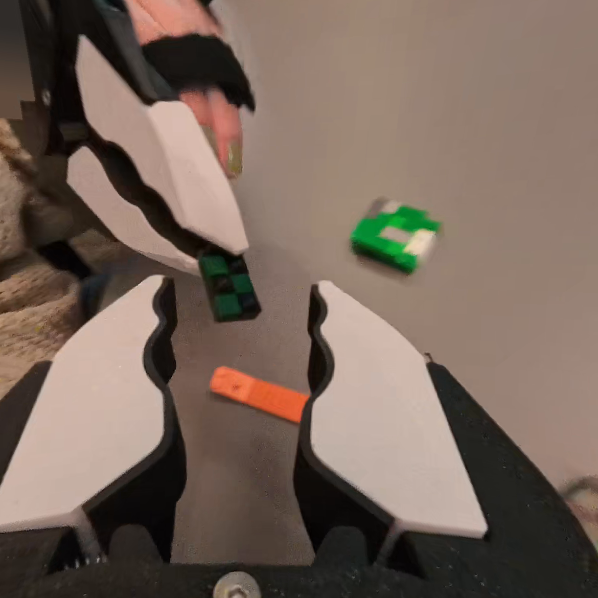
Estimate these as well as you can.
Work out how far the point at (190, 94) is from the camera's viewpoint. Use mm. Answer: About 161 mm.
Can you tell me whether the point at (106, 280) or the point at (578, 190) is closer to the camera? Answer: The point at (578, 190).
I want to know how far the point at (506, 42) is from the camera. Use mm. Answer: About 314 mm.
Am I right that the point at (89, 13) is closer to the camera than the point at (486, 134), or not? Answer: Yes.
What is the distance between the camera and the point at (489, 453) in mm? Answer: About 77 mm.
